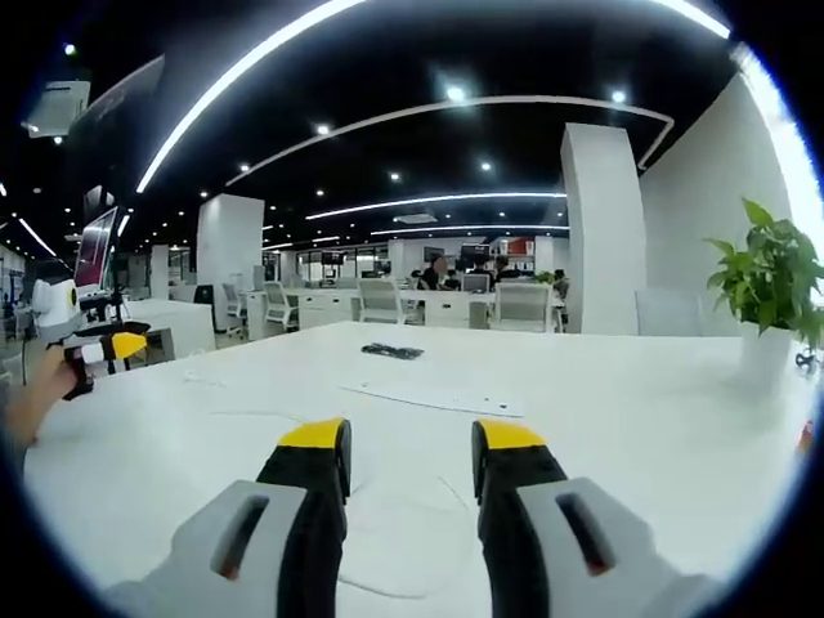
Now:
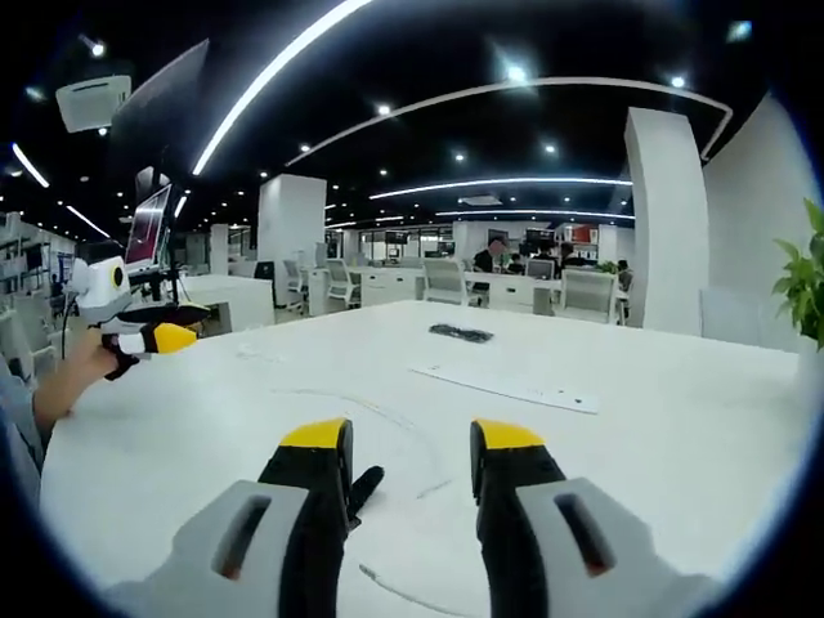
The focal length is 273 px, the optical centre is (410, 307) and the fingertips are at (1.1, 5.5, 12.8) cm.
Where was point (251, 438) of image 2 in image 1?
[199, 462]
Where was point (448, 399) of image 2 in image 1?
[380, 413]
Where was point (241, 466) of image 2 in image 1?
[194, 486]
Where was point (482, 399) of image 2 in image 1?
[411, 411]
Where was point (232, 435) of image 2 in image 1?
[179, 459]
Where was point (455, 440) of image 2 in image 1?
[387, 450]
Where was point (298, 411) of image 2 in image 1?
[243, 432]
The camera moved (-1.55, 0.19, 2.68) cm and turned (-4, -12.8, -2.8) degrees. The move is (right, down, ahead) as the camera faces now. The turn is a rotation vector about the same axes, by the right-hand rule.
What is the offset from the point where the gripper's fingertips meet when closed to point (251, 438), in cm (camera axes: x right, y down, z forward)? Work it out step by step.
Match in image 1: (199, 462)
Lens distortion: too large to triangulate
Estimated depth ≈ 22.3 cm
Right of the camera ≈ -16.4 cm
Down from the camera ≈ 13.6 cm
Offset = (right, down, depth) - fingertips = (-16.4, 13.6, 22.3) - (1.1, 5.5, 12.8) = (-17.5, 8.1, 9.5) cm
Between the fingers? no
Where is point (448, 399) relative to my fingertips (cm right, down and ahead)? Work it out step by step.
Match in image 1: (380, 413)
Lens distortion: too large to triangulate
Estimated depth ≈ 33.3 cm
Right of the camera ≈ 4.9 cm
Down from the camera ≈ 11.9 cm
Offset = (right, down, depth) - fingertips = (4.9, 11.9, 33.3) - (1.1, 5.5, 12.8) = (3.8, 6.4, 20.5) cm
Between the fingers? no
